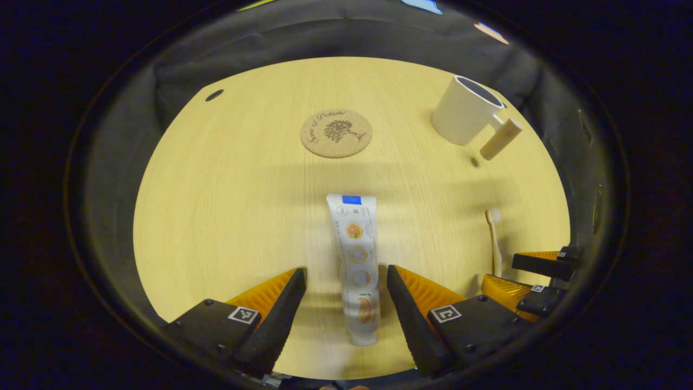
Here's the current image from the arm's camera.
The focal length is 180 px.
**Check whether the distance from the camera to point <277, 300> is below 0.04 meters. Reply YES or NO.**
NO

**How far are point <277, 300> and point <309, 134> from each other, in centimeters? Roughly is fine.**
21 centimeters

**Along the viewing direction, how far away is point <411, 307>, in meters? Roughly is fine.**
0.08 meters

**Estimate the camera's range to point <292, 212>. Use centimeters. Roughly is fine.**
18 centimeters

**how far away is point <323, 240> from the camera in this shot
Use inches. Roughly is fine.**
7 inches

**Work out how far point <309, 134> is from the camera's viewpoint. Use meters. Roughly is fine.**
0.21 meters

